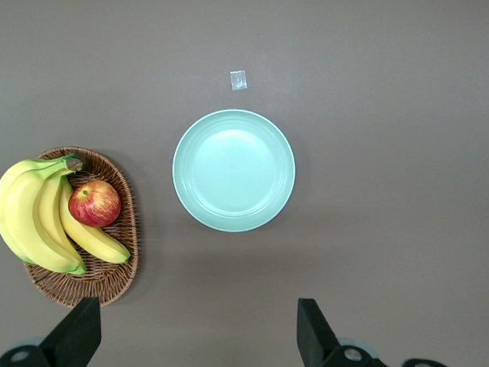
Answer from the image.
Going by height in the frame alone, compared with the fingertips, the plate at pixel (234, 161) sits higher.
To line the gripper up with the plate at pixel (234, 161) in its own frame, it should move 0.03 m to the right and 0.06 m up.
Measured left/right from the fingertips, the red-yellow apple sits 0.18 m to the left.
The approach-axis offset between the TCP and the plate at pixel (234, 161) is 0.40 m.
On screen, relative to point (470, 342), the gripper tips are higher.
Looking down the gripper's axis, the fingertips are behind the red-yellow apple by 0.35 m.
